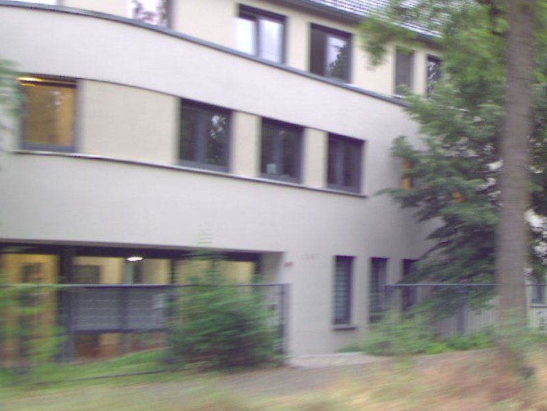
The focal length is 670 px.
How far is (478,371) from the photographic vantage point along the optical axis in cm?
743

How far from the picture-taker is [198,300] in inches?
376

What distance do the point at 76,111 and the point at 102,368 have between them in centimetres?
525

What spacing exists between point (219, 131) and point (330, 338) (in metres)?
5.26

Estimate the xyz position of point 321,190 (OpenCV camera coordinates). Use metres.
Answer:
(1.14, -0.33, 15.95)

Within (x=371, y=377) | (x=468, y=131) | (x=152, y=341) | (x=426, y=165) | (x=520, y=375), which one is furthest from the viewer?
(x=426, y=165)

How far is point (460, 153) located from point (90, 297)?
885 cm

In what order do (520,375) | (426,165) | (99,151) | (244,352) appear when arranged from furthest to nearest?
(426,165) → (99,151) → (244,352) → (520,375)

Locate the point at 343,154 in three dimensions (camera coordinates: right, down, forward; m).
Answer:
(1.76, -1.20, 16.77)

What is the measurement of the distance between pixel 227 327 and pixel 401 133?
9920mm

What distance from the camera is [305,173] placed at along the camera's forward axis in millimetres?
15806

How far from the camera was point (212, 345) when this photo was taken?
9.70 m

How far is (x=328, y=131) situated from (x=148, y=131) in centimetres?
487

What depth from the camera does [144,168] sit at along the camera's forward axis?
13109 millimetres

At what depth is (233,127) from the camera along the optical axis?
47.9 ft

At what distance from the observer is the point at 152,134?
13.3 m

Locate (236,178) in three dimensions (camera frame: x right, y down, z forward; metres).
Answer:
(-0.75, -0.53, 14.45)

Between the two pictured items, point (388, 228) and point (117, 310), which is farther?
point (388, 228)

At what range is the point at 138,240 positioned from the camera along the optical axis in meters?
13.0

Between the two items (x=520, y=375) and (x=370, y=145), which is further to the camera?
(x=370, y=145)

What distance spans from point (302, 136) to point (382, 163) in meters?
2.59

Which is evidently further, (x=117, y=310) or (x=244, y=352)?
(x=117, y=310)

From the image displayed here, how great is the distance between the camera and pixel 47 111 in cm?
1640
